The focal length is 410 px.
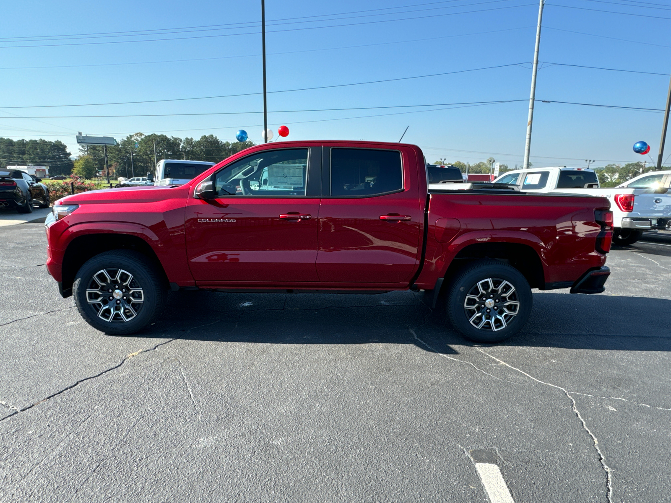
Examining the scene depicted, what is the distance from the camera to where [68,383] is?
3.12 meters

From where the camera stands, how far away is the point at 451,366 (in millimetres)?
3551

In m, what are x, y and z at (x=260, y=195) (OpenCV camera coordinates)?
(-0.73, -0.54, 3.98)

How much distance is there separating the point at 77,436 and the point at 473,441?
2.41 m

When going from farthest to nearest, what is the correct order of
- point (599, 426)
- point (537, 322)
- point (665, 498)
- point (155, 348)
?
point (537, 322) → point (155, 348) → point (599, 426) → point (665, 498)

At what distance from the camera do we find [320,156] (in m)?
4.02

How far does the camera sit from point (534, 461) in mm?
2354

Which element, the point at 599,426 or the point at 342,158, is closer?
the point at 599,426

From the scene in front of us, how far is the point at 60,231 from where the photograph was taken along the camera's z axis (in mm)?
3936

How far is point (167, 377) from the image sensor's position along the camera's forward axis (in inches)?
128

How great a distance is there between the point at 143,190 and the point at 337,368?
8.53ft

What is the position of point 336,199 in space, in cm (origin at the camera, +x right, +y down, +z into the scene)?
(1, -50, 394)

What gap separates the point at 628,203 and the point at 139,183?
1866 inches

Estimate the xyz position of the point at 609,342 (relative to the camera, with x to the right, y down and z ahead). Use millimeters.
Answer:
(2811, 930, 4203)

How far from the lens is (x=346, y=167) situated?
4035 mm

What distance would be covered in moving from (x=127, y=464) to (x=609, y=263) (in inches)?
351

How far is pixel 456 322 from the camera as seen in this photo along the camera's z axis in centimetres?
404

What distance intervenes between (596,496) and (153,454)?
7.87ft

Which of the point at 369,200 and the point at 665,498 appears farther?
the point at 369,200

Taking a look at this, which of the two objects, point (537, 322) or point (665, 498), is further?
point (537, 322)

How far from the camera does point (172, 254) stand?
13.0 feet

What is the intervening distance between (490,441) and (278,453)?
129 cm

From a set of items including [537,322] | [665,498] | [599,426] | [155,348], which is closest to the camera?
[665,498]
